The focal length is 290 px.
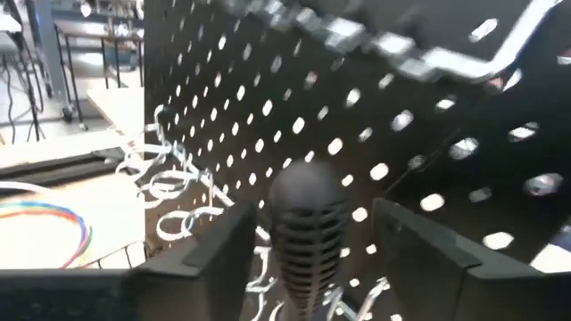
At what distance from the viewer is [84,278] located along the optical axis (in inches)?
1.35

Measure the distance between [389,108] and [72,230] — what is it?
0.54 metres

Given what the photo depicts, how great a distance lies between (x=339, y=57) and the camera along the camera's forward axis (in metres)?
0.13

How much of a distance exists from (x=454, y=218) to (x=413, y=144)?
0.109 feet

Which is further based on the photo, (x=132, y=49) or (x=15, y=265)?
(x=132, y=49)

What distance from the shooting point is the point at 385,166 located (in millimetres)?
127

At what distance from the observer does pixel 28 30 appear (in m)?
2.01

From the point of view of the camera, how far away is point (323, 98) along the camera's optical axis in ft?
0.47

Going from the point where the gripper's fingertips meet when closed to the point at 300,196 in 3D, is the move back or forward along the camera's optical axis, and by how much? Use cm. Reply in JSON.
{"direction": "back", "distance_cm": 2.8}

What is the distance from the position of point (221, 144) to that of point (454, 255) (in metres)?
0.17

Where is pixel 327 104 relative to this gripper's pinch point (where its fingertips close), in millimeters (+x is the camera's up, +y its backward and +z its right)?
(46, -31, 8)

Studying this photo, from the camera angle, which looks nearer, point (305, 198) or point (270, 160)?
point (305, 198)

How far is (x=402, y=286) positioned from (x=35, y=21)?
107.44 inches

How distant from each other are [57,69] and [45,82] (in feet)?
0.56

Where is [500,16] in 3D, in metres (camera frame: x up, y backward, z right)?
(0.045, -0.089, 0.065)

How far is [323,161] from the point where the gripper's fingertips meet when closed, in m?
0.04

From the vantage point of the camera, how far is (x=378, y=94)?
122 mm

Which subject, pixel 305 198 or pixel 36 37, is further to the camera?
pixel 36 37

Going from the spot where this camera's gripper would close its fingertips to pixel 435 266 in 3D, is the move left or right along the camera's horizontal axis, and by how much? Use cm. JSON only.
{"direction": "right", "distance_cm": 2.4}

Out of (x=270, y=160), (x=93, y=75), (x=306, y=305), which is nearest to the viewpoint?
(x=306, y=305)

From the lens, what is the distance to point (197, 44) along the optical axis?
7.84 inches

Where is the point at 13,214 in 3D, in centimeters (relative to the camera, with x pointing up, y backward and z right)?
(-8.6, -46.6, -45.1)

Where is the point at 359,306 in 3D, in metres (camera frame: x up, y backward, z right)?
(-0.074, -0.146, 0.035)

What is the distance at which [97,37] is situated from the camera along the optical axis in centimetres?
214.6

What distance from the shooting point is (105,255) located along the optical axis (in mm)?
440

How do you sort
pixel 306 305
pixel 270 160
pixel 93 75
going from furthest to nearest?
pixel 93 75 > pixel 270 160 > pixel 306 305

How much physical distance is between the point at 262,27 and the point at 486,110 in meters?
0.12
